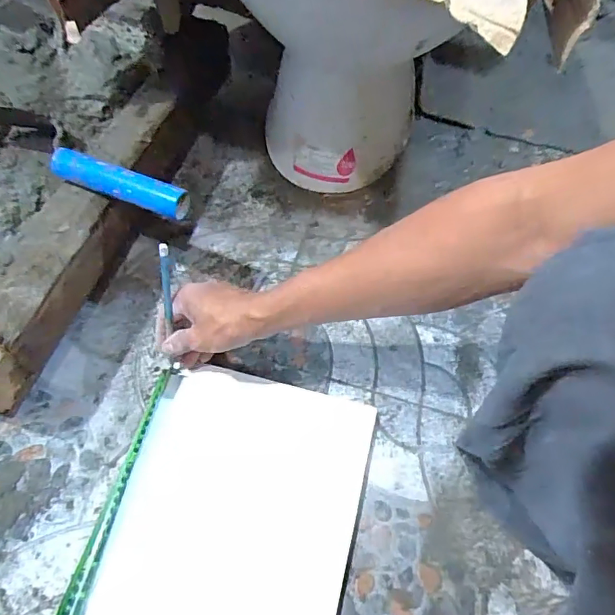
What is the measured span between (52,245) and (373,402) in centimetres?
38.9

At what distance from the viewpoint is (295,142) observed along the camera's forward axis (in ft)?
2.26

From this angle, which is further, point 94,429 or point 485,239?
point 94,429

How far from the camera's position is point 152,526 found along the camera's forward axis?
0.49 metres

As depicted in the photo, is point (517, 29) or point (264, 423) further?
point (264, 423)

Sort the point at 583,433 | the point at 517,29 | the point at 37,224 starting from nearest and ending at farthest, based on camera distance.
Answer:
the point at 583,433 → the point at 517,29 → the point at 37,224

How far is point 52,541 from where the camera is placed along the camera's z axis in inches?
18.89

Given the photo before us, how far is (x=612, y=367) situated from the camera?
200mm

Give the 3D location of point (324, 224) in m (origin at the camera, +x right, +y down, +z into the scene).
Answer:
(0.025, -0.119, 0.703)

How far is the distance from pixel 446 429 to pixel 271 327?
250mm

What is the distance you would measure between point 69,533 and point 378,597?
30.9cm

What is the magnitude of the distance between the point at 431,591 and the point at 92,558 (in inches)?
12.89

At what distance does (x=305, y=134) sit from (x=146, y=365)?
14.40 inches

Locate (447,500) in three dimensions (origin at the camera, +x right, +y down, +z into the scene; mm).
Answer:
(150, 207, 528)

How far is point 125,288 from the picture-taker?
2.082 feet

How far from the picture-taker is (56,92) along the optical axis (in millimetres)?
618

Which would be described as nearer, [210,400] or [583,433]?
[583,433]

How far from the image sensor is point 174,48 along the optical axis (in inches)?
28.11

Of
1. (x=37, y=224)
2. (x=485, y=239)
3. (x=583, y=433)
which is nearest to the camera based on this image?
(x=583, y=433)

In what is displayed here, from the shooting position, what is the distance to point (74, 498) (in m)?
0.50

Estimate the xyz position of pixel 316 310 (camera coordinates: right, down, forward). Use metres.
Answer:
(0.008, 0.003, 0.439)

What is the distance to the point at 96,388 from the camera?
0.56 m

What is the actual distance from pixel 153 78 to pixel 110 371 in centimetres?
41.0
